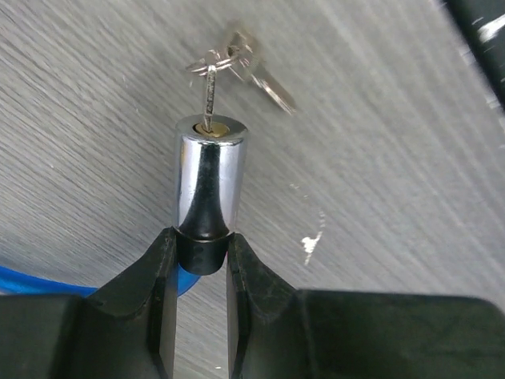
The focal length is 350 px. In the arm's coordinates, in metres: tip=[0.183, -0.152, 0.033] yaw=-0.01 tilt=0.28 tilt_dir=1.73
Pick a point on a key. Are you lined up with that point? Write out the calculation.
Key: pixel (241, 43)
Where the gripper would land: (199, 235)
Gap right in the picture ~ 0.013 m
Gap up in the picture ~ 0.072 m
Picture right, in the arm's axes = (cos(yaw), sin(yaw)) = (cos(-0.01), sin(-0.01)) = (1.000, -0.010)
Picture up, in the arm's axes = (-sin(yaw), cos(yaw)) = (0.010, 1.000)
Move = gap right * picture right + gap up * picture up = 0.013 * (1.000, -0.010) + 0.072 * (0.010, 1.000) = (0.014, 0.072) m
New position = tip + move = (0.183, -0.152) + (0.014, 0.072) = (0.197, -0.080) m
Distance to move = sqrt(0.014**2 + 0.072**2) = 0.073 m
Lined up (within 0.02 m)? 0.073 >= 0.02, so no
